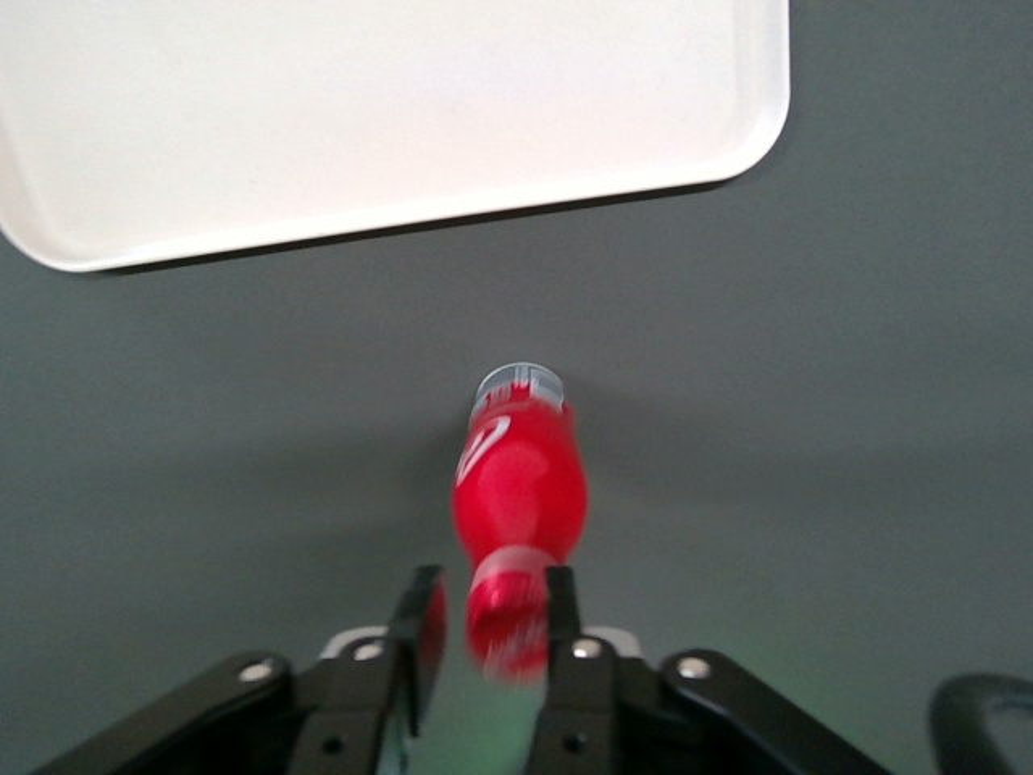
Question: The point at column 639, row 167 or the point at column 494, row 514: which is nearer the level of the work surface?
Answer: the point at column 639, row 167

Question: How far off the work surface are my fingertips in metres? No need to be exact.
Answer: 0.19 m

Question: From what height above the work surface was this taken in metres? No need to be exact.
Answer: 0.32 m

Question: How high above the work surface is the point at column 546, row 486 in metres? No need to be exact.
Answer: 0.12 m

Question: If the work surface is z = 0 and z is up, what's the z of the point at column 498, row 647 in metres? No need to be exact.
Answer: 0.18 m

